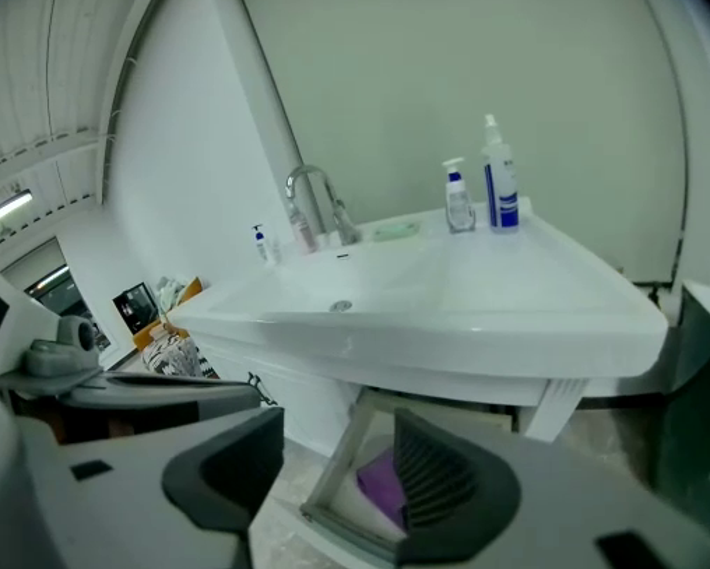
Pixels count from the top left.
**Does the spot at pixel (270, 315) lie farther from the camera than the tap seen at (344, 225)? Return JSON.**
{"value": false}

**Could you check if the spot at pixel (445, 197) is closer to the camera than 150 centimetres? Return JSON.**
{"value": true}

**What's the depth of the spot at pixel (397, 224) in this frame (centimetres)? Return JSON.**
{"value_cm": 56.9}

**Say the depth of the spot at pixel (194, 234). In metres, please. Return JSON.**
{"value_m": 1.121}

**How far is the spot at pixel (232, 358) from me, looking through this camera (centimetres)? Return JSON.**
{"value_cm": 50.6}

